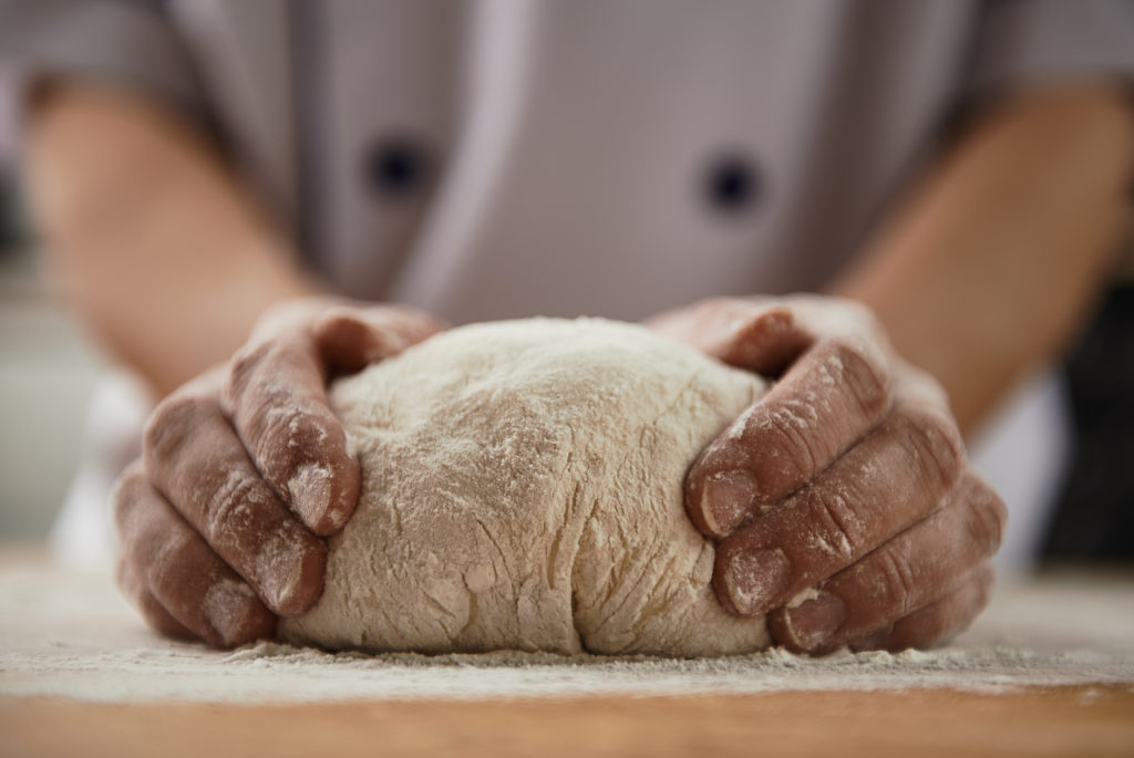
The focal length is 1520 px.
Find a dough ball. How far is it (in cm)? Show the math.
Location: (531, 495)
Edges: (330, 542), (762, 390)
Size in the image = √((762 - 330)² + (542 - 390)²) = 458 px
True size ≈ 15.0 cm
Depth = focal length · true size / size in the image = 1520 · 15.0 / 458 = 49.8 cm
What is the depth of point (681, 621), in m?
0.495
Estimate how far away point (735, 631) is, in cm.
49.7
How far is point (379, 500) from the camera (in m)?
0.499
